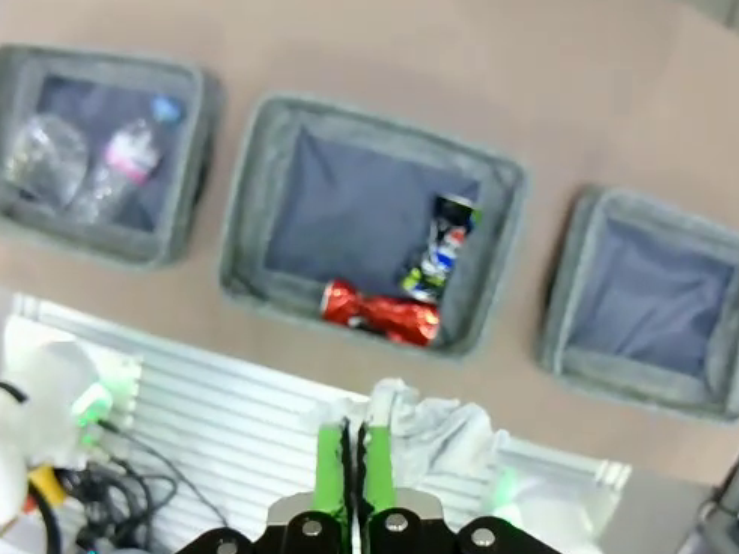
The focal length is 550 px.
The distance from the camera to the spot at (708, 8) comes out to one hundred thirty-four centimetres.
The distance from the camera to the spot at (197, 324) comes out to sixty-four centimetres.
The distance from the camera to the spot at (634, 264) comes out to sixty-one centimetres.
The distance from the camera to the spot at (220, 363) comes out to seventy-nine centimetres.
